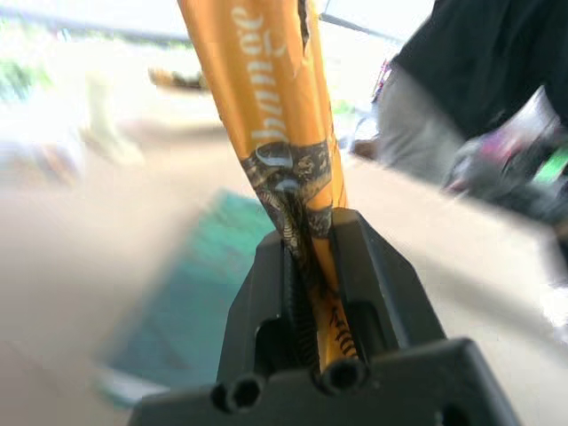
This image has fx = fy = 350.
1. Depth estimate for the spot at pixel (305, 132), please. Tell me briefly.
The spot at pixel (305, 132) sits 6.3 cm from the camera.
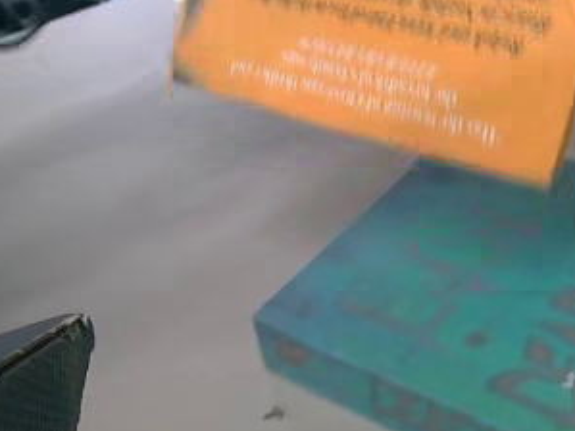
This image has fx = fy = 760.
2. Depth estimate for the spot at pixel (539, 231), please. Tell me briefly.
The spot at pixel (539, 231) sits 33.0 cm from the camera.
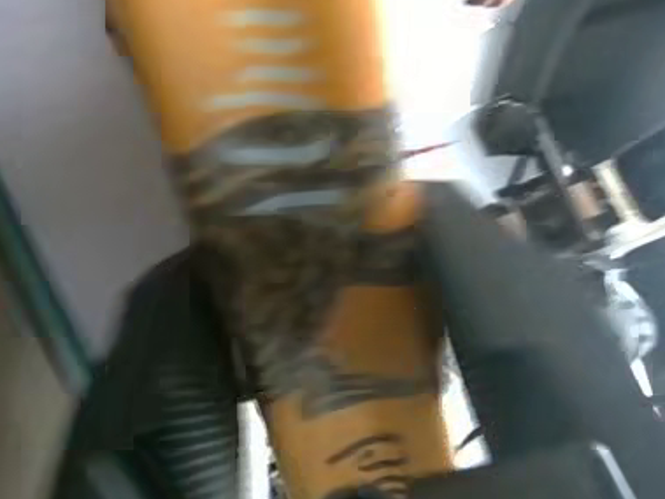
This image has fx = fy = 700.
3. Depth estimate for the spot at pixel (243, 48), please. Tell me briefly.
The spot at pixel (243, 48) sits 7.5 cm from the camera.
